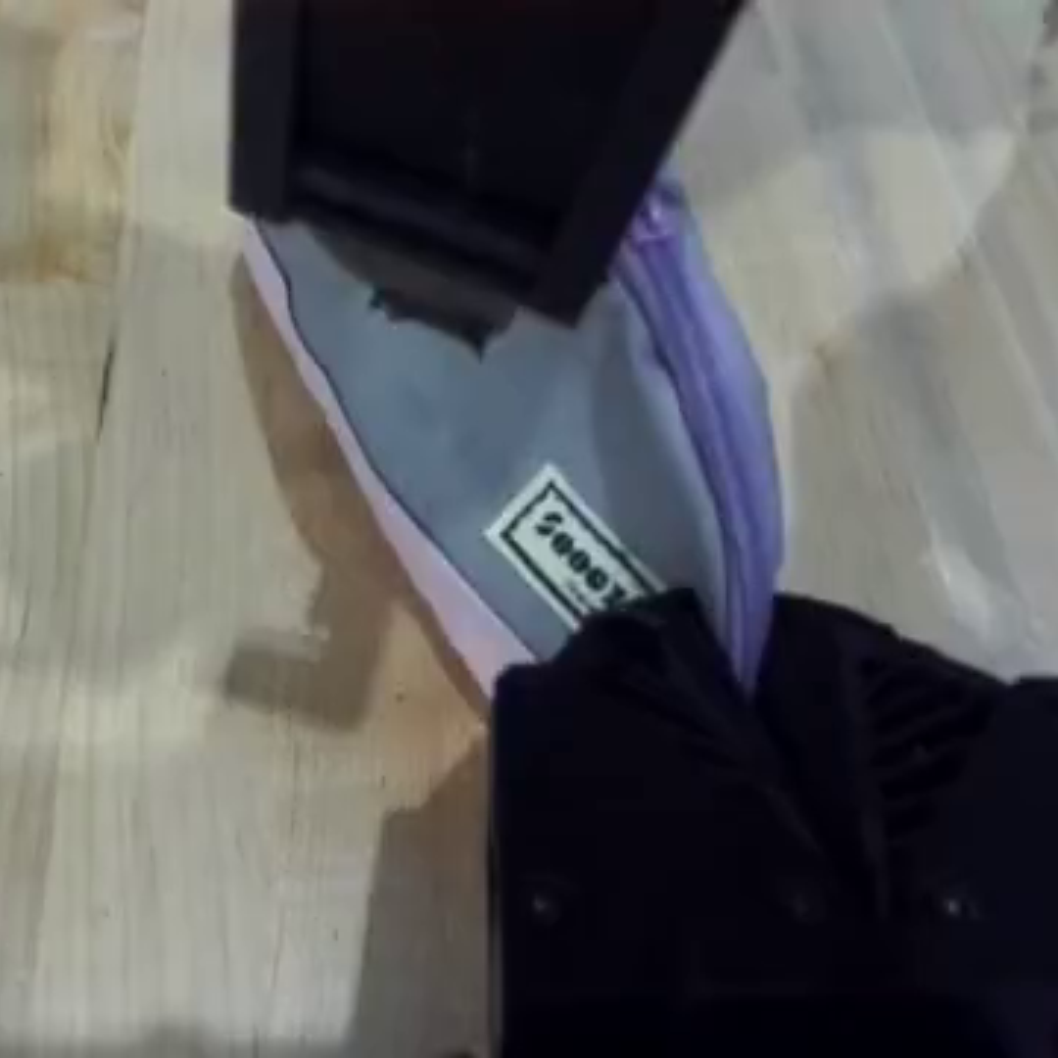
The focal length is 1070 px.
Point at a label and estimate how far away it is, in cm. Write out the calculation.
Location: (548, 533)
Endpoints: (536, 587), (604, 526)
Apparent size = √((604 - 536)² + (587 - 526)²) = 91 px
True size ≈ 1.8 cm
Depth = focal length × true size / apparent size = 1070 × 1.8 / 91 = 21.2 cm
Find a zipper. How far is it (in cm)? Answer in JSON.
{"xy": [697, 333], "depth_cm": 17.6}
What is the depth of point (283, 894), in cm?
22.9
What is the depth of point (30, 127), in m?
0.323
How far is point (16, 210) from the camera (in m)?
0.307
